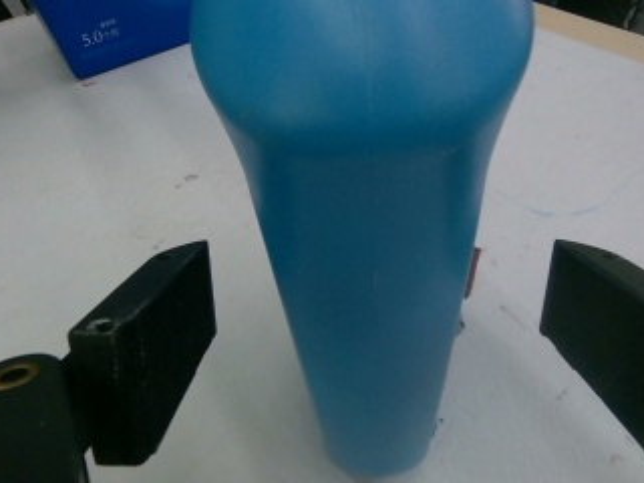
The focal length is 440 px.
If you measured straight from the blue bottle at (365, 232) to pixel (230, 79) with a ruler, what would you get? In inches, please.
Roughly 1.1 inches.
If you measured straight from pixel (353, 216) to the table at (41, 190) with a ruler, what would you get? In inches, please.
Roughly 12.2 inches.
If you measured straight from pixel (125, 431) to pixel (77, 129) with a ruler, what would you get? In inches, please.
Roughly 13.5 inches.
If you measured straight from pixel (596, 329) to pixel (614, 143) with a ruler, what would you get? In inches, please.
Roughly 10.0 inches.
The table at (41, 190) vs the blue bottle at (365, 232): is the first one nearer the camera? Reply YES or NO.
NO.
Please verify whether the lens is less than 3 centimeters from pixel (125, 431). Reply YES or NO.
NO.
